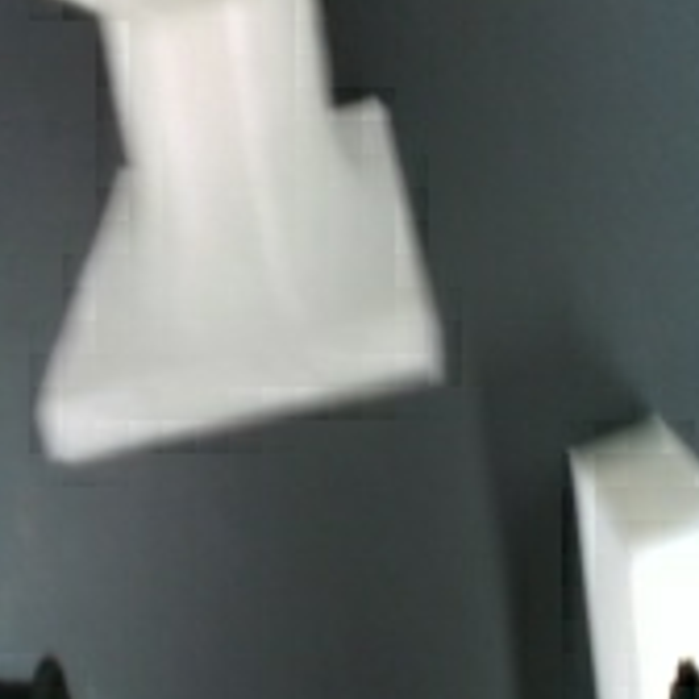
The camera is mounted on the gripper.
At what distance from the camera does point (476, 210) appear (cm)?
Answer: 14.6 centimetres
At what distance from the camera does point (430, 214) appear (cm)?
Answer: 14.6 centimetres
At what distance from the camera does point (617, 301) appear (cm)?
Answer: 14.9 centimetres
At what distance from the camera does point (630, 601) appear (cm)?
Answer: 12.8 centimetres
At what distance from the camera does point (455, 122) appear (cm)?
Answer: 14.3 centimetres
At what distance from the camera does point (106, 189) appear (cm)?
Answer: 14.3 centimetres
